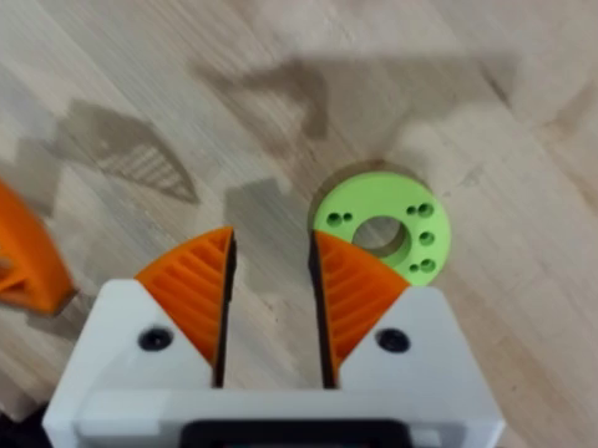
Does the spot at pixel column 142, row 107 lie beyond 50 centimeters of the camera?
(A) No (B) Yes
(A) No
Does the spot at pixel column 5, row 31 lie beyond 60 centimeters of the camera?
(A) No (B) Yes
(A) No
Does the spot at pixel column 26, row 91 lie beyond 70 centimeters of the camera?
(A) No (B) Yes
(A) No
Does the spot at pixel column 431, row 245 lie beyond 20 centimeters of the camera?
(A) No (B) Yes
(B) Yes
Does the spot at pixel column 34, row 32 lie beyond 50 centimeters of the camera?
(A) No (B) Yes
(A) No
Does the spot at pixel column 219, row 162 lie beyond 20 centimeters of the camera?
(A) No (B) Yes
(B) Yes
